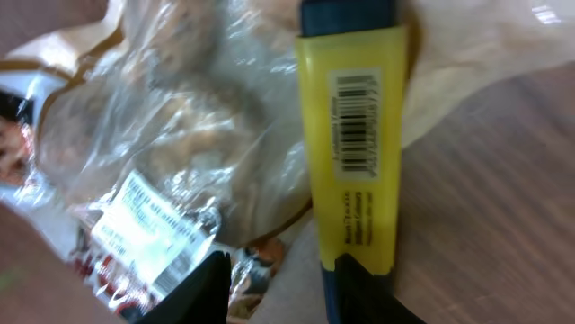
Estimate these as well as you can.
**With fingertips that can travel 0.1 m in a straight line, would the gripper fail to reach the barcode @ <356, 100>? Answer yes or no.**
no

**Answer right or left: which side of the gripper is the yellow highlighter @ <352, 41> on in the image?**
right

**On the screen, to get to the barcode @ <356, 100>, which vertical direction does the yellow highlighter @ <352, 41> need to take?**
down

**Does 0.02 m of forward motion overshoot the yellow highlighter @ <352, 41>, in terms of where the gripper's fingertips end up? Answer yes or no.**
yes

